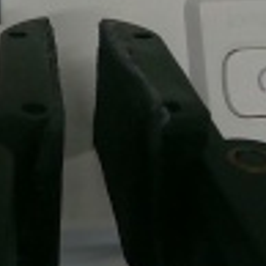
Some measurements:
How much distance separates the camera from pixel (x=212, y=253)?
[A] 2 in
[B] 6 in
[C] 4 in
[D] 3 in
D
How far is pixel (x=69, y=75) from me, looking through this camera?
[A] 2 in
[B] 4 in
B
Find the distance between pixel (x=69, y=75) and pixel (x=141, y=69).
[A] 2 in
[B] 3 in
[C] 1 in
C
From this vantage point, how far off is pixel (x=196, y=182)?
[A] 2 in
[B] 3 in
B
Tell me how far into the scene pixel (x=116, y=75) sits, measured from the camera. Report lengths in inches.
3 in
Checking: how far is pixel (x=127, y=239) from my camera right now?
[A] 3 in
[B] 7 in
A
